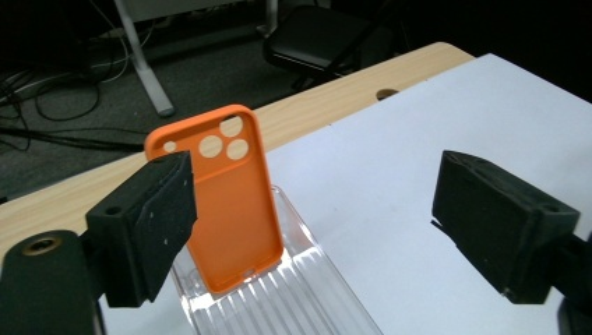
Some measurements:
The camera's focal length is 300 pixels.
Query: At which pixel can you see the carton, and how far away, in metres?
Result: Not visible.
Query: Tell me the distance from the viewpoint to the point at x=190, y=70.
Result: 1.532 m.
Query: Point to the case, then give the depth in metres.
Result: x=228, y=203, 0.233 m
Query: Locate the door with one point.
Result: Door not found.
Query: Check whether the distance from the camera to the point at x=190, y=113 exceeds 2 m. Write 1 for yes and 0 for no.
Result: 0
